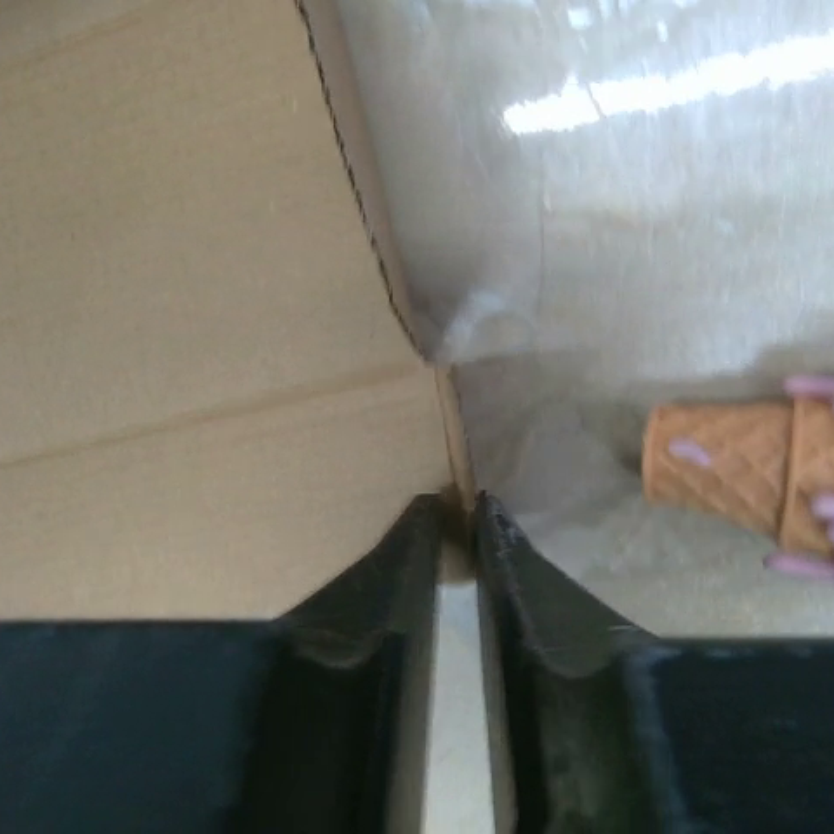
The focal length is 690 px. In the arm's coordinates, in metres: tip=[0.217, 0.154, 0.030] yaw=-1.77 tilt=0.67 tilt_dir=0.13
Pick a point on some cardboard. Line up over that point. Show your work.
Cardboard: at (165, 403)
Where the gripper would land: (464, 496)
Gap right in the picture ≈ -0.075 m
Gap up in the picture ≈ 0.018 m
Picture right, in the arm's axes = (cos(yaw), sin(yaw)) = (cos(-1.77), sin(-1.77)) = (-0.198, -0.980)
Picture up, in the arm's axes = (-sin(yaw), cos(yaw)) = (0.980, -0.198)
Move = gap right × picture right + gap up × picture up = -0.075 × (-0.198, -0.980) + 0.018 × (0.980, -0.198) = (0.032, 0.070) m
New position = tip + move = (0.217, 0.154) + (0.032, 0.070) = (0.249, 0.224) m
Length of the move = √(0.032² + 0.070²) = 0.077 m
Lined up before moving (within 0.02 m)? 0.077 ≥ 0.02, so no
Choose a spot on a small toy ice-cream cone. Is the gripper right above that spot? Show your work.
Small toy ice-cream cone: at (753, 461)
Where the gripper would land: (464, 496)
Gap right in the picture ≈ 0.059 m
Gap up in the picture ≈ 0.017 m
Picture right, in the arm's axes = (cos(yaw), sin(yaw)) = (cos(-1.77), sin(-1.77)) = (-0.198, -0.980)
Picture up, in the arm's axes = (-sin(yaw), cos(yaw)) = (0.980, -0.198)
Move = gap right × picture right + gap up × picture up = 0.059 × (-0.198, -0.980) + 0.017 × (0.980, -0.198) = (0.005, -0.061) m
New position = tip + move = (0.217, 0.154) + (0.005, -0.061) = (0.222, 0.093) m
Length of the move = √(0.005² + (-0.061)²) = 0.061 m
Lined up (within 0.02 m)? 0.061 ≥ 0.02, so no
